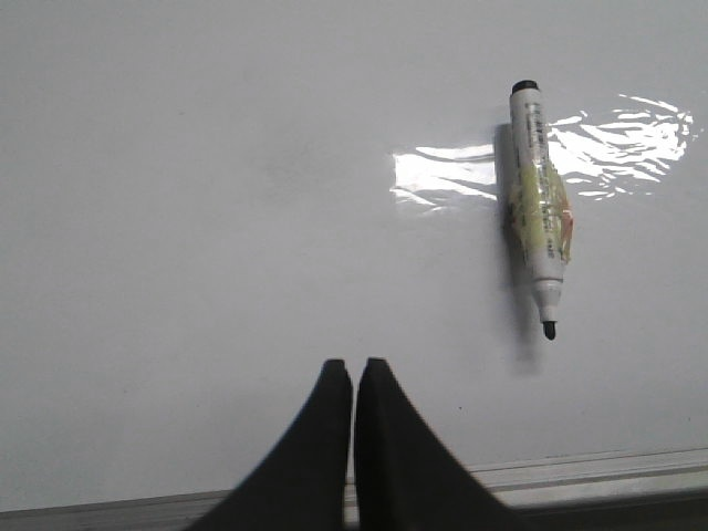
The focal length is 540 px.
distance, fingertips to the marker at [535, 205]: 168 mm
